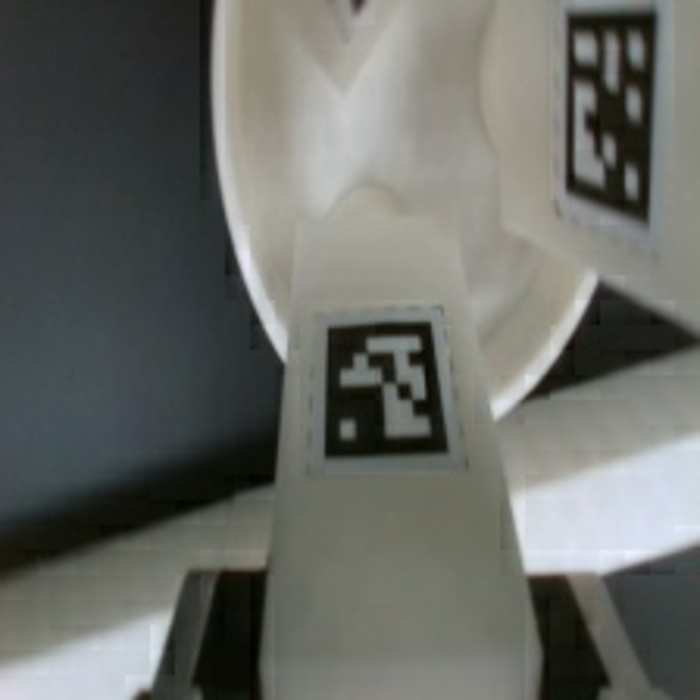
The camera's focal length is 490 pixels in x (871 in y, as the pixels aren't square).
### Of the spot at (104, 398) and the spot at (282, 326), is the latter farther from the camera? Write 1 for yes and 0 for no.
0

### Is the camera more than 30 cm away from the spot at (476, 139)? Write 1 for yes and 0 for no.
0

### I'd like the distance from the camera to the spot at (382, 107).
13.8 cm

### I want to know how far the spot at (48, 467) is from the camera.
16.0 cm

